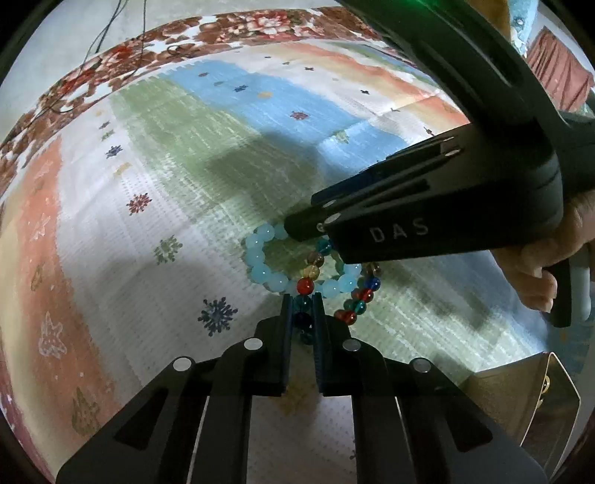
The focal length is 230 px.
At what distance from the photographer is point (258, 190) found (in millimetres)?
168

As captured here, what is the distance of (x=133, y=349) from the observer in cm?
9.9

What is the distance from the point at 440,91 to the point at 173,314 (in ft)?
2.267

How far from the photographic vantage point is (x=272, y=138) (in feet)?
0.665

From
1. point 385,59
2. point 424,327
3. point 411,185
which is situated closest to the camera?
point 411,185

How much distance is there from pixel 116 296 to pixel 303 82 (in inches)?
13.87

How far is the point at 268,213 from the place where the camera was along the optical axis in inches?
6.23

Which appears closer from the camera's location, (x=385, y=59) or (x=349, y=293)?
(x=349, y=293)

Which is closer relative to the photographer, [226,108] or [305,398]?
[305,398]

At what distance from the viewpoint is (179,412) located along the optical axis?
41 mm

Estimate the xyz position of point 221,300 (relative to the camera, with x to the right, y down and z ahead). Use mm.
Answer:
(-46, 32, 124)

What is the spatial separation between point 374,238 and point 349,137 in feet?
0.631

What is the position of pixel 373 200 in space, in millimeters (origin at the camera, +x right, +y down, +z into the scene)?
(23, -15, 70)

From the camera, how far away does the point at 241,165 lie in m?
0.180

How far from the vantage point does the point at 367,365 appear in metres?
0.063

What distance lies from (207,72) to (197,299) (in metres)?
0.398

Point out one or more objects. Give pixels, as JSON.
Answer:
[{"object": "multicoloured bracelet", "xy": [356, 298]}, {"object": "pale blue bracelet", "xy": [260, 266]}, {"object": "floral band", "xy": [111, 63]}, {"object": "shiny metal box", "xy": [550, 401]}]

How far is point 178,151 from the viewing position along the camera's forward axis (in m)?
0.184
